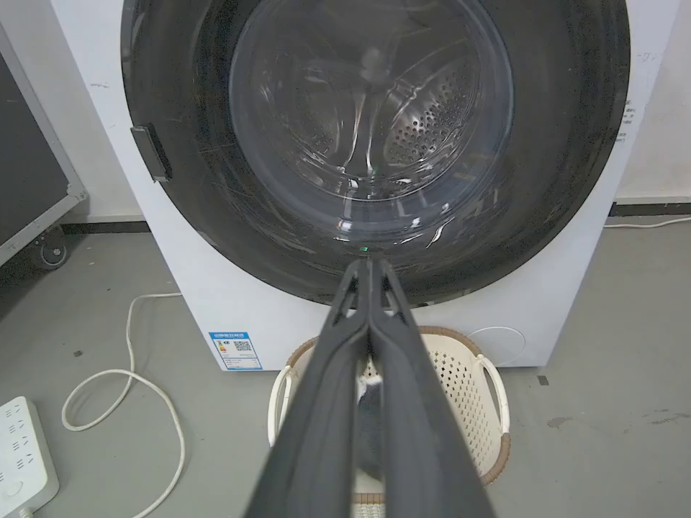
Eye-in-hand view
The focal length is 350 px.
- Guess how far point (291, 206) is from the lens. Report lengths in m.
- 0.471 m
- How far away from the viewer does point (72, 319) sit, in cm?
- 92.5 cm
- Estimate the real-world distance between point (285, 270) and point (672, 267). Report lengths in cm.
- 96.7 cm
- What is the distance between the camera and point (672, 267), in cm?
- 79.8 cm
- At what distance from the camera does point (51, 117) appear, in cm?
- 100.9 cm
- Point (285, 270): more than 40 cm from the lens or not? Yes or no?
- yes
